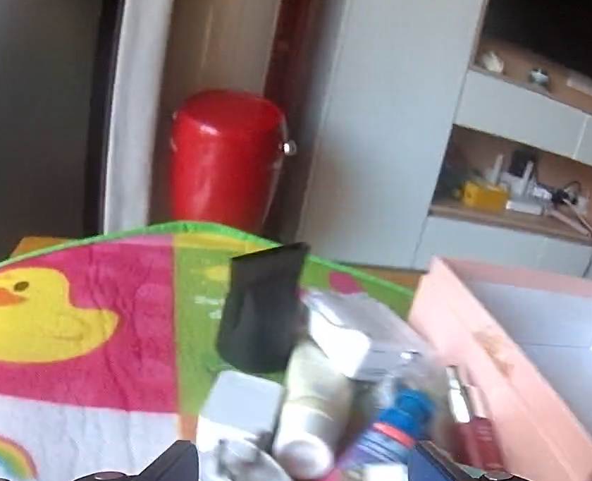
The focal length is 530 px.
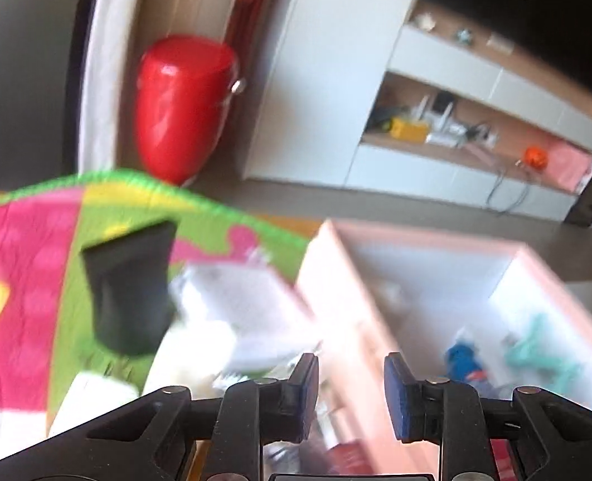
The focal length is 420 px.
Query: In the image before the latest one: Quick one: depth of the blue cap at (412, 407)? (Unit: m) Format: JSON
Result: {"result_m": 0.239}
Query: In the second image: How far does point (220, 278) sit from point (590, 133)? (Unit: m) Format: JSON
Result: {"result_m": 2.693}
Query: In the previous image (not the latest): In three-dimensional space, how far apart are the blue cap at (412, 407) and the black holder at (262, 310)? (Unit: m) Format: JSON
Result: {"result_m": 0.103}
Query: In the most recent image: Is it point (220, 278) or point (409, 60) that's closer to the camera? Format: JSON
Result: {"result": "point (220, 278)"}
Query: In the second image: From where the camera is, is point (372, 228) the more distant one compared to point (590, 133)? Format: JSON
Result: {"result": false}
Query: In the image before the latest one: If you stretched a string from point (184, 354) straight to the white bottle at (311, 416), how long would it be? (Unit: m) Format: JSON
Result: {"result_m": 0.105}
